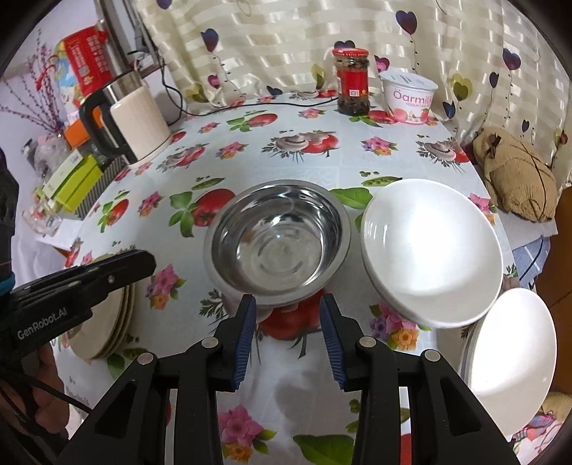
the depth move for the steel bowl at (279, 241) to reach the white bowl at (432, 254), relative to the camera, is closer
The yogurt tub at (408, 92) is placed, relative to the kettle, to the right in this shot.
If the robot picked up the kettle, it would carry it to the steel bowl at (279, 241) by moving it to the right in the frame.
